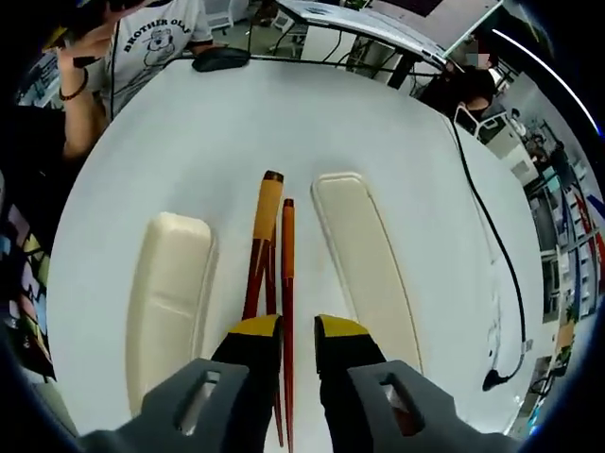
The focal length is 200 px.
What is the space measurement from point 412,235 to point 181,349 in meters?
0.218

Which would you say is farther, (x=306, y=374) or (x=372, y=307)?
(x=372, y=307)

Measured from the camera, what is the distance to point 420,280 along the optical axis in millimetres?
155

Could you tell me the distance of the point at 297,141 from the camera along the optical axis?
0.186m

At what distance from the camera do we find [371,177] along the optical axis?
0.611ft

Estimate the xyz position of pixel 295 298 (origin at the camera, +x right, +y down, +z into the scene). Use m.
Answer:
(-0.003, 0.051, 0.132)

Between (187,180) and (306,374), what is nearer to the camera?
(306,374)

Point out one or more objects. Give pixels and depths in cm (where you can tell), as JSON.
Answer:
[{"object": "reddish chopstick", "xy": [286, 274], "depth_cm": 13.6}, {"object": "white T-shirt", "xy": [150, 39]}, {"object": "dark mouse", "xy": [218, 59]}, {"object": "tan handle", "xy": [266, 212], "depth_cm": 13.6}]

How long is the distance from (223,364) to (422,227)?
20.1 cm

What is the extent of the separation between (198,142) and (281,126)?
0.286 feet

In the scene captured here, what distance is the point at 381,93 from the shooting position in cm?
27.5

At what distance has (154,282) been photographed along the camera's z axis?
0.114 meters

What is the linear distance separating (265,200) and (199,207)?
55 mm

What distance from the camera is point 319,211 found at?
0.160m

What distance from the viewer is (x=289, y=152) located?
0.586 feet

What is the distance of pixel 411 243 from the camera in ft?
0.548

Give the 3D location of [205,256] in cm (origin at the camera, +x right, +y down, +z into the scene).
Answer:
(-6.8, 2.2, 13.0)

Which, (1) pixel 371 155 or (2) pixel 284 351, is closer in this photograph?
(2) pixel 284 351
